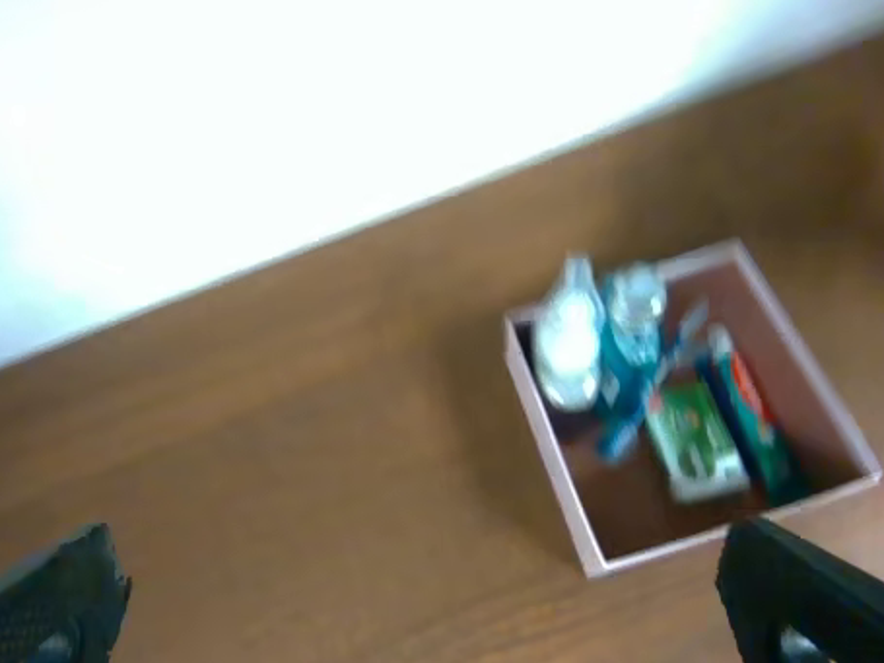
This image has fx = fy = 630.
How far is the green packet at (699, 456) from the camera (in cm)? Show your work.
Actual span ~ 9.0 cm
Opposite edges: (675, 386), (713, 496)
Apparent span = sqrt((713 - 675)**2 + (496 - 386)**2) = 116 px
Distance = focal length * actual span / apparent span = 630 * 9.0 / 116 = 48.9 cm
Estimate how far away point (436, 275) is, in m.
0.628
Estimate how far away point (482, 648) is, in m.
0.478
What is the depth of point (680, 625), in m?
0.467
